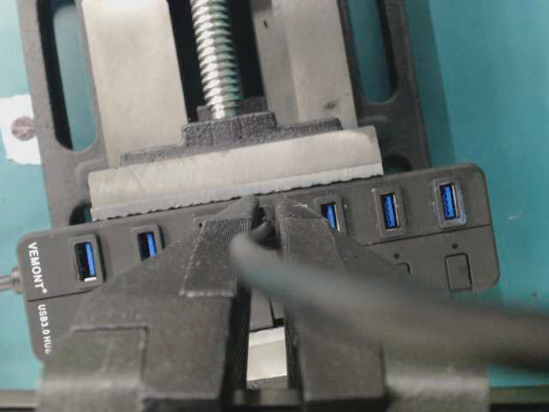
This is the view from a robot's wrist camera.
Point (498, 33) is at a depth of twenty-four centimetres.
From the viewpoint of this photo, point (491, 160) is twenty-four centimetres away.
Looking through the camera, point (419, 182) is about nineteen centimetres away.
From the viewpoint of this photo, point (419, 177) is nineteen centimetres away.
